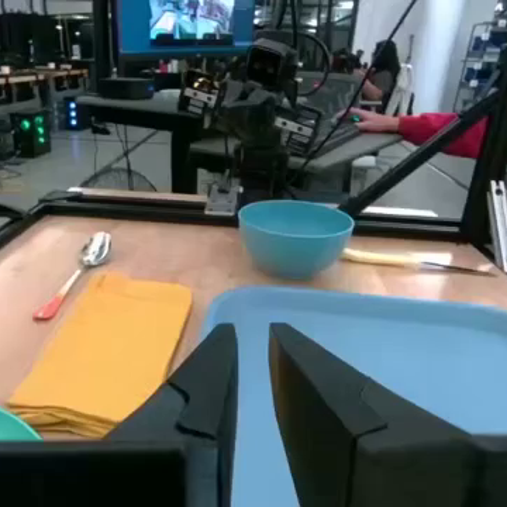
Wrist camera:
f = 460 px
How far apart are the jaw tips and the tray seen at (487, 371)? [centimeters]
About 43.5 cm
